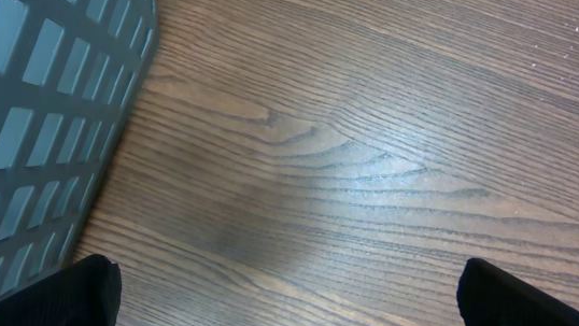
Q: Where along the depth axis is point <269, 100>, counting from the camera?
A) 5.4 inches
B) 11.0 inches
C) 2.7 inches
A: B)
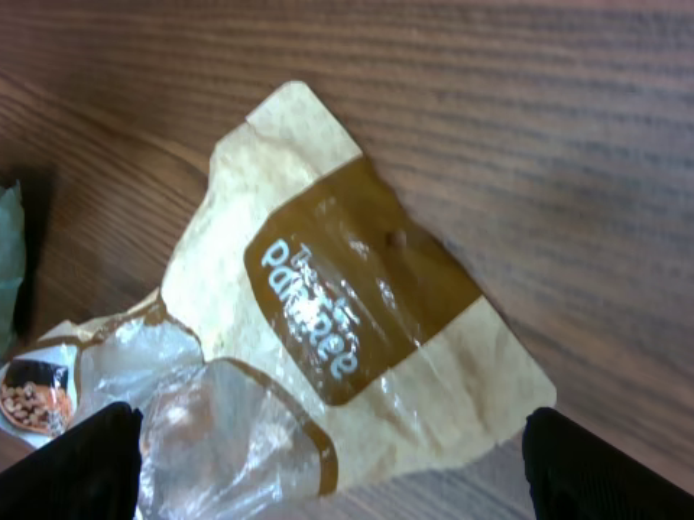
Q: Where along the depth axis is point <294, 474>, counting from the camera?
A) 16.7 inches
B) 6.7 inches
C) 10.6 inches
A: B)
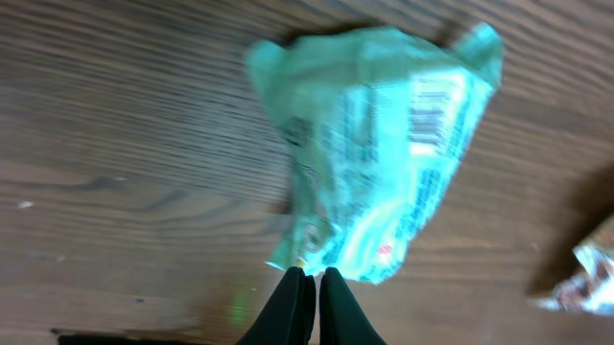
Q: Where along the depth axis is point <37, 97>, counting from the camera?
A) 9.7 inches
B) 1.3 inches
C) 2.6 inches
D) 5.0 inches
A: D)
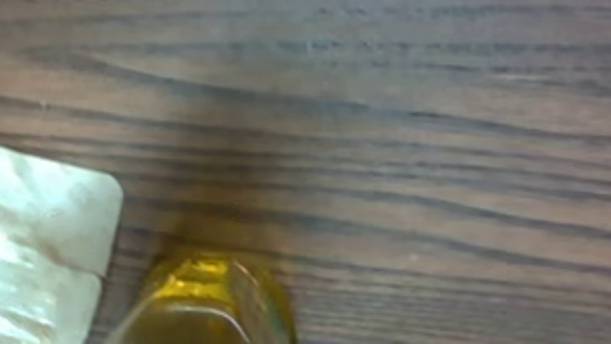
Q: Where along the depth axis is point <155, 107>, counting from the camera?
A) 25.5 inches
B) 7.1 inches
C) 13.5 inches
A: B)
